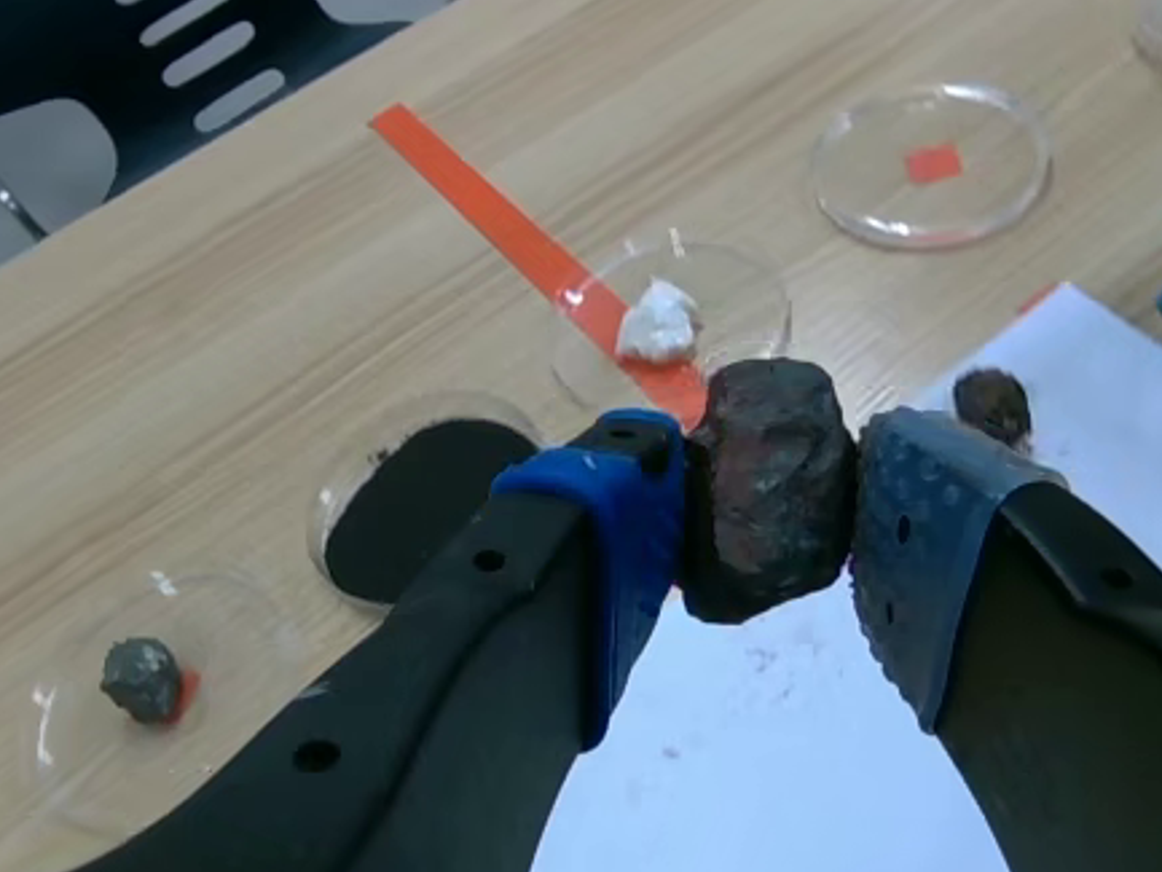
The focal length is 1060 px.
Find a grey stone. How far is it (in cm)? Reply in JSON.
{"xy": [768, 516], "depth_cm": 13.1}
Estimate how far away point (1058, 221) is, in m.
0.391
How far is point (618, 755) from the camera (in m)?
0.303
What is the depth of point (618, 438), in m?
0.134
